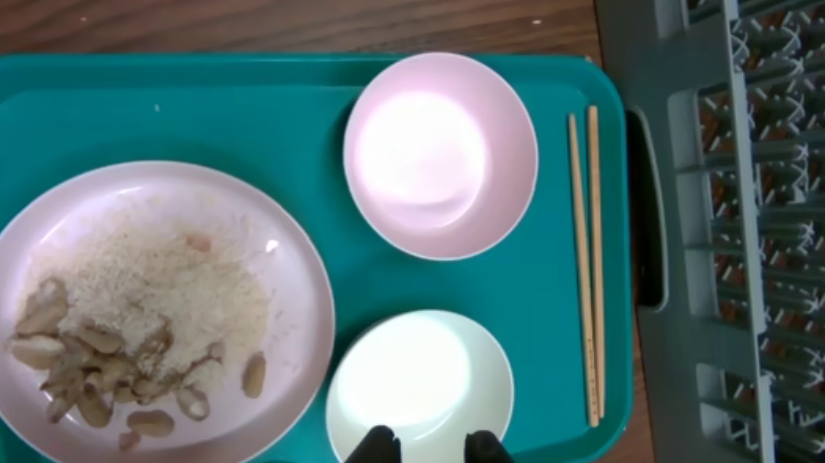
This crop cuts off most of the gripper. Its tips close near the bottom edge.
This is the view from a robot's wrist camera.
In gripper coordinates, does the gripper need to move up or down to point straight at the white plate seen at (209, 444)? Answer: down
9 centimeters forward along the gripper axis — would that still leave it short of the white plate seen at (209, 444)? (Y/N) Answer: Y
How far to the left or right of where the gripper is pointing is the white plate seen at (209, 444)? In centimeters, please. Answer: 13.7 centimeters left
